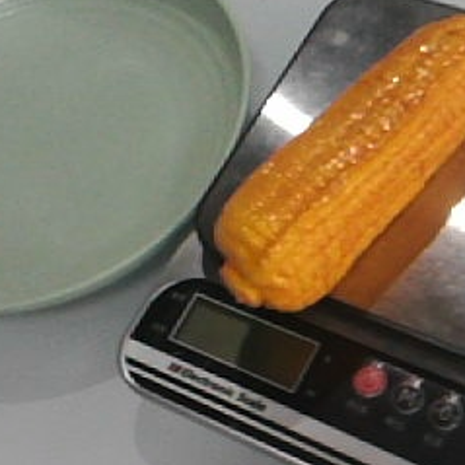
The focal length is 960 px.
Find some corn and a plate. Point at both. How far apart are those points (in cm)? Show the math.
Corn: pixel (335, 185), depth: about 31.3 cm
Plate: pixel (32, 127), depth: about 43.7 cm
Gap in the image plane: about 14.7 cm
Depth gap = 43.7 - 31.3 = 12.4 cm
Total distance = sqrt(gap in the image plane^2 + depth gap^2) = sqrt(14.7^2 + 12.4^2) = 19.2 cm
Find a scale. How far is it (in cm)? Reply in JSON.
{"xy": [392, 390], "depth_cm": 33.7}
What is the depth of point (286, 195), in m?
0.31
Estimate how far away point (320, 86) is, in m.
0.38
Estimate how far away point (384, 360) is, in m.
0.34
